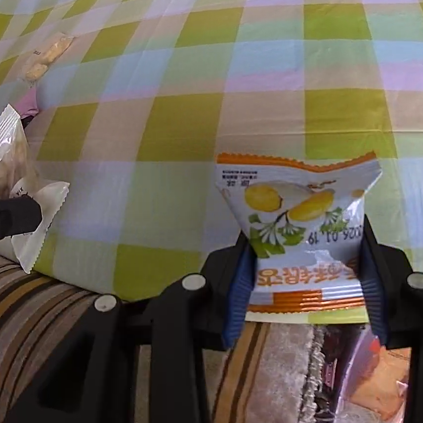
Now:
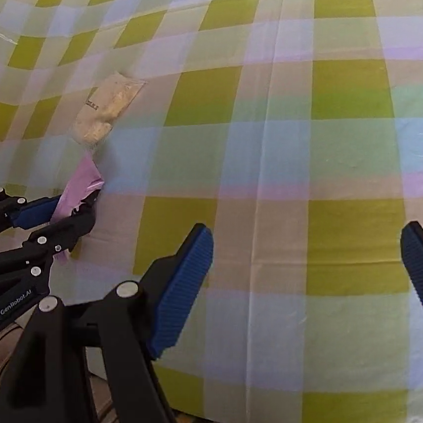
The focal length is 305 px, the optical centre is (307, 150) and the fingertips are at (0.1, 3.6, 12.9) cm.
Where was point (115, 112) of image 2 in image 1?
[52, 57]
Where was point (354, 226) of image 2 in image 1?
[182, 112]
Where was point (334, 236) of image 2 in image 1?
[167, 120]
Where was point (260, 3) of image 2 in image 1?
out of view
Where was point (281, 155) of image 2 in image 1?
[147, 71]
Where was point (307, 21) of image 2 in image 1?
out of view
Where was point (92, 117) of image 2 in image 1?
[35, 60]
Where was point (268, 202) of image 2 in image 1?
[129, 100]
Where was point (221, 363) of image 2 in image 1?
[70, 218]
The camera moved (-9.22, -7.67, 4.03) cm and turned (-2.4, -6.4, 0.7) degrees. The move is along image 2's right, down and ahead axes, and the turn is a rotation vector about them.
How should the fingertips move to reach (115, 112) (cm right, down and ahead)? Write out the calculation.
Same point in image 1: (52, 57)
Lens distortion: too large to triangulate
Depth by eye ≈ 21.9 cm
Right of the camera ≈ -16.2 cm
Down from the camera ≈ -3.2 cm
Offset = (right, down, depth) − fingertips = (-16.2, -3.2, 21.9) − (0.1, 3.6, 12.9) = (-16.3, -6.8, 9.0) cm
Between the fingers? no
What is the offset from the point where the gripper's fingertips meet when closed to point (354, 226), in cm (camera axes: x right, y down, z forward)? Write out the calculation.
Same point in image 1: (182, 112)
Lens distortion: too large to triangulate
Depth by eye ≈ 16.6 cm
Right of the camera ≈ 2.6 cm
Down from the camera ≈ 4.3 cm
Offset = (right, down, depth) − fingertips = (2.6, 4.3, 16.6) − (0.1, 3.6, 12.9) = (2.5, 0.7, 3.7) cm
Between the fingers? no
